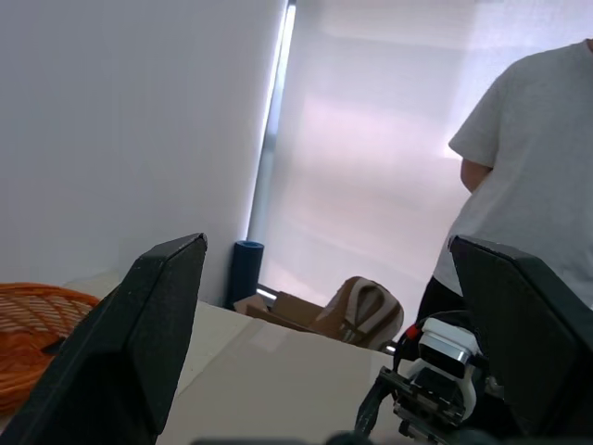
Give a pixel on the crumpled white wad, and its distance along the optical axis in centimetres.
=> crumpled white wad not visible
Check: point (x=507, y=294) nearer than 4.9 centimetres to camera? Answer yes or no.
=> no
Depth check: which is nearer the camera, point (x=501, y=382) or the light T-shirt?
=> point (x=501, y=382)
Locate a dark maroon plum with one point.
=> dark maroon plum not visible
